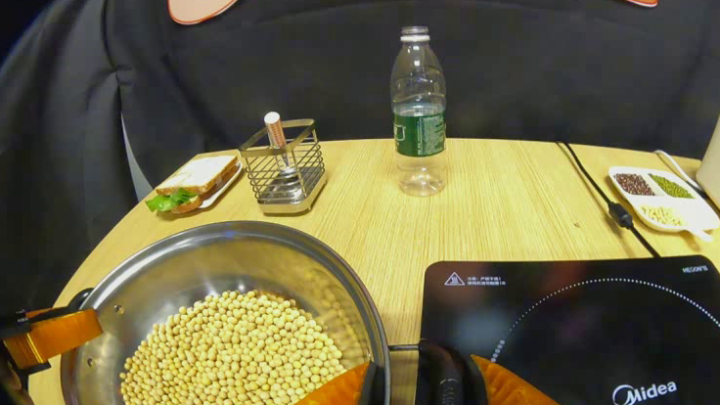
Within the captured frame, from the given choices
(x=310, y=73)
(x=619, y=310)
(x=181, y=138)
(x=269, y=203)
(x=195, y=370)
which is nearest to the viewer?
(x=619, y=310)

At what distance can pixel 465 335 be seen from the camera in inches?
6.36

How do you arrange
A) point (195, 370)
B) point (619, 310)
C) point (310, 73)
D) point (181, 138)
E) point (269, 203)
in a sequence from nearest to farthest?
1. point (619, 310)
2. point (195, 370)
3. point (269, 203)
4. point (310, 73)
5. point (181, 138)

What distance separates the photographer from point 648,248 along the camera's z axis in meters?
0.202

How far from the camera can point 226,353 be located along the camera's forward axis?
0.671 ft

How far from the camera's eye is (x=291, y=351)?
0.200m

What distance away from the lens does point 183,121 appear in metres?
0.670

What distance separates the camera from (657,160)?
0.392 meters

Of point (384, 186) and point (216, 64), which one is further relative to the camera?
point (216, 64)

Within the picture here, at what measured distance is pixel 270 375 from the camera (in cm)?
18.6

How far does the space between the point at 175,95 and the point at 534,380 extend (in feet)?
2.805

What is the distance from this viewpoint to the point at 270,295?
241mm

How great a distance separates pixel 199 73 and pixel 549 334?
805 mm

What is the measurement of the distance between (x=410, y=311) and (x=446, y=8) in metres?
0.559

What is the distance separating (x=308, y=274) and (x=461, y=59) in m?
0.518

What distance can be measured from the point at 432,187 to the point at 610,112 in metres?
0.466

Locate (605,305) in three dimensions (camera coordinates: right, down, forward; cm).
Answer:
(15.8, 7.5, 14.9)

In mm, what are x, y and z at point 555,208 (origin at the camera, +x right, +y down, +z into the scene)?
(236, 5, 330)

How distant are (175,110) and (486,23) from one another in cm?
70.6

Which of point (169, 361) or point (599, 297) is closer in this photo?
point (599, 297)

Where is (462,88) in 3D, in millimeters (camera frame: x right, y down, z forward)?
(186, -254, 547)

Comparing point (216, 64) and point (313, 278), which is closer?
point (313, 278)

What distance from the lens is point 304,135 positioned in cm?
38.9
